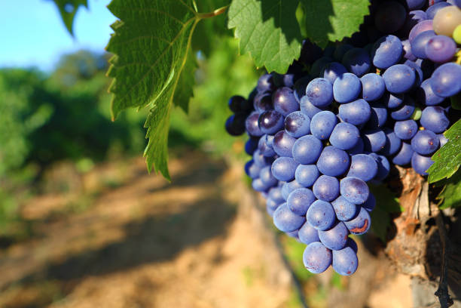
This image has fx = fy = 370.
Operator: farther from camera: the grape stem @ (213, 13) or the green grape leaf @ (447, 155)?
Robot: grape stem
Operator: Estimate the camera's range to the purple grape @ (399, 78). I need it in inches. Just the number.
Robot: 7
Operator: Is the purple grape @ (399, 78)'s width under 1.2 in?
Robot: Yes
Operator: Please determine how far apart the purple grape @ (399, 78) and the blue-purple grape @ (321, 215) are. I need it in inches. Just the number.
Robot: 3
